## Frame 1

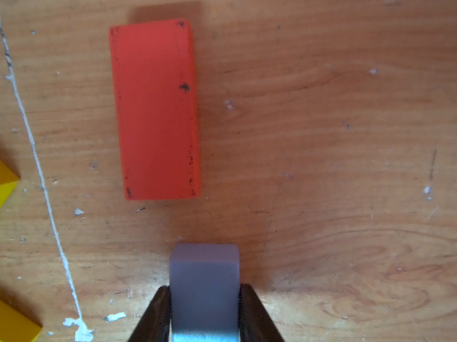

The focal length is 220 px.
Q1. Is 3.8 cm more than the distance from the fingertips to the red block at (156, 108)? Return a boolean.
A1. False

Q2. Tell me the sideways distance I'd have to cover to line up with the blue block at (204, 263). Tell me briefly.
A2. 0.1 cm left or so.

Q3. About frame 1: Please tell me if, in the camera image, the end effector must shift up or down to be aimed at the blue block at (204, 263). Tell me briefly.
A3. Up in the wrist-cam view.

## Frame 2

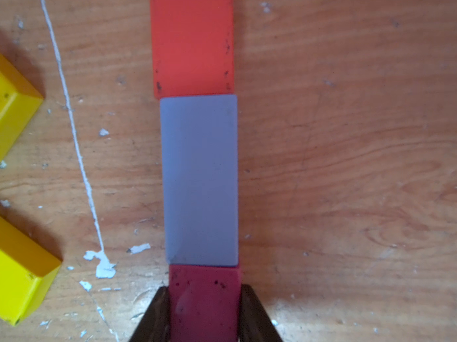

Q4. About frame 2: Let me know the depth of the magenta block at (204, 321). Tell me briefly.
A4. Maybe 8.3 cm.

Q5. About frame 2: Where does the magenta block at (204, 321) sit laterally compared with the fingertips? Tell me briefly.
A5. 0.1 cm left, roughly.

